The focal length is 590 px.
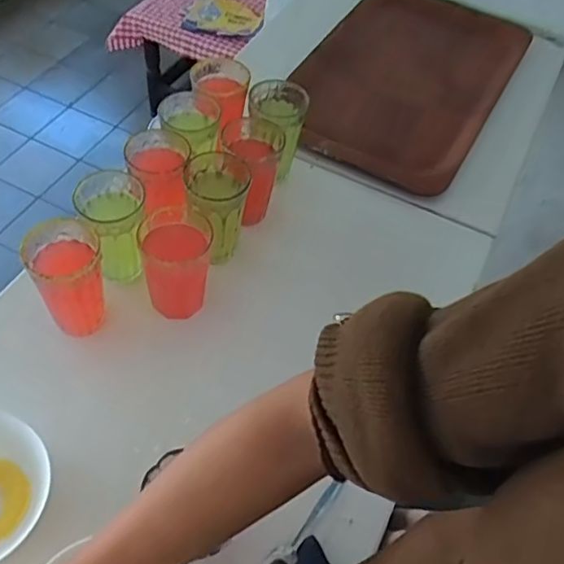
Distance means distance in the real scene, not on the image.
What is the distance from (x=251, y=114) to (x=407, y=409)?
22.44 inches

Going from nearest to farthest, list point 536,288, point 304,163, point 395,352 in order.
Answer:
1. point 536,288
2. point 395,352
3. point 304,163

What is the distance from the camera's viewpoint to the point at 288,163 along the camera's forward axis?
2.779ft

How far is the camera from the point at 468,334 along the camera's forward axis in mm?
269

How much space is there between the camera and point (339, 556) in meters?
0.549

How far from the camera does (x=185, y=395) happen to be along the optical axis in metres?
0.756

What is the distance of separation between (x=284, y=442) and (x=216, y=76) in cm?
63.5

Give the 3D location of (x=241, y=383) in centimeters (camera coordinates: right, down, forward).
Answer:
(-5.8, 14.3, 82.5)

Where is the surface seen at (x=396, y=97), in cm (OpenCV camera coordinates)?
(19.4, -31.5, 102.1)

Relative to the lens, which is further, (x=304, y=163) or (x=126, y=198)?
(x=304, y=163)

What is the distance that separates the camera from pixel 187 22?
186.3cm

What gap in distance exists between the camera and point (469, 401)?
260 millimetres

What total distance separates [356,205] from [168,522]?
64.4cm

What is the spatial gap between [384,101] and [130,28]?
118.6 cm

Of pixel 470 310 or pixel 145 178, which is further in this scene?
pixel 145 178

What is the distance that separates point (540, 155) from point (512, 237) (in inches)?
10.60

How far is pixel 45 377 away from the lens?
657mm

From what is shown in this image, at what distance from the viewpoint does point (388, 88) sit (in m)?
0.999

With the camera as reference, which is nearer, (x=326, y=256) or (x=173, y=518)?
(x=173, y=518)

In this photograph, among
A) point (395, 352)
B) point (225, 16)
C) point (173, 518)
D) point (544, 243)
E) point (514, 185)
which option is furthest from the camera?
point (225, 16)

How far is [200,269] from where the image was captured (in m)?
0.626

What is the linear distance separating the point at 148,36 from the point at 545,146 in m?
1.244

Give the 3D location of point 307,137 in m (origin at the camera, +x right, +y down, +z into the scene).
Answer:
(0.038, -0.221, 0.908)
